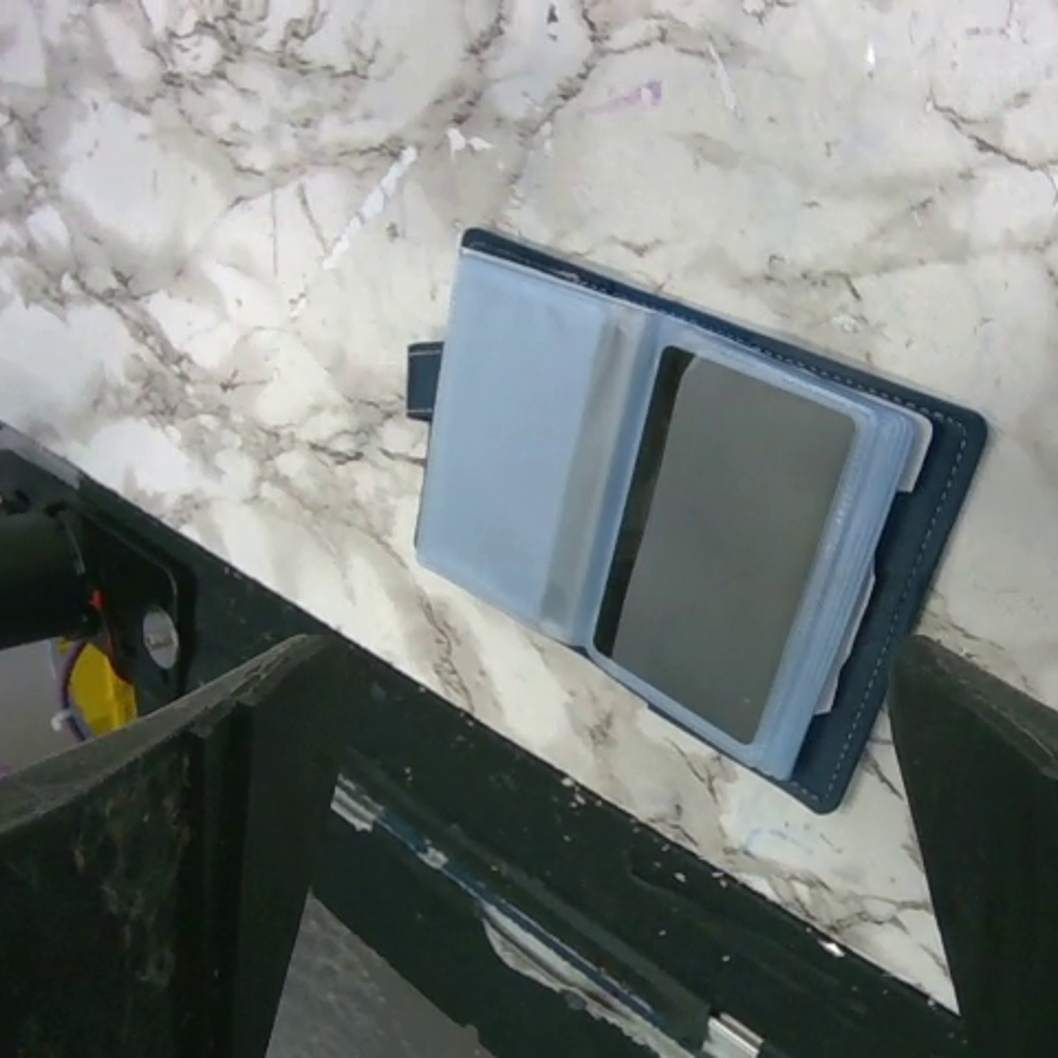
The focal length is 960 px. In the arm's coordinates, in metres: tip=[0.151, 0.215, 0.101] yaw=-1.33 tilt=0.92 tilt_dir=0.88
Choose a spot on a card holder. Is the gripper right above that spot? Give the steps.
Card holder: at (664, 450)
Spot straight below the gripper: (844, 568)
Gap right in the picture ~ -0.047 m
Gap up in the picture ~ 0.024 m
Picture right, in the arm's axes = (cos(yaw), sin(yaw)) = (cos(-1.33), sin(-1.33)) = (0.238, -0.971)
Picture up, in the arm's axes = (-sin(yaw), cos(yaw)) = (0.971, 0.238)
Move = gap right * picture right + gap up * picture up = -0.047 * (0.238, -0.971) + 0.024 * (0.971, 0.238) = (0.012, 0.051) m
New position = tip + move = (0.151, 0.215) + (0.012, 0.051) = (0.163, 0.266) m
Length of the move = sqrt(0.012**2 + 0.051**2) = 0.052 m
Lined up (within 0.02 m)? 0.052 >= 0.02, so no
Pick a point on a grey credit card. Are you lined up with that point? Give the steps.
Grey credit card: at (741, 461)
Spot straight below the gripper: (844, 568)
Gap right in the picture ~ -0.026 m
Gap up in the picture ~ 0.022 m
Picture right, in the arm's axes = (cos(yaw), sin(yaw)) = (cos(-1.33), sin(-1.33)) = (0.238, -0.971)
Picture up, in the arm's axes = (-sin(yaw), cos(yaw)) = (0.971, 0.238)
Move = gap right * picture right + gap up * picture up = -0.026 * (0.238, -0.971) + 0.022 * (0.971, 0.238) = (0.015, 0.030) m
New position = tip + move = (0.151, 0.215) + (0.015, 0.030) = (0.166, 0.245) m
Length of the move = sqrt(0.015**2 + 0.030**2) = 0.034 m
Lined up (within 0.02 m)? 0.034 >= 0.02, so no
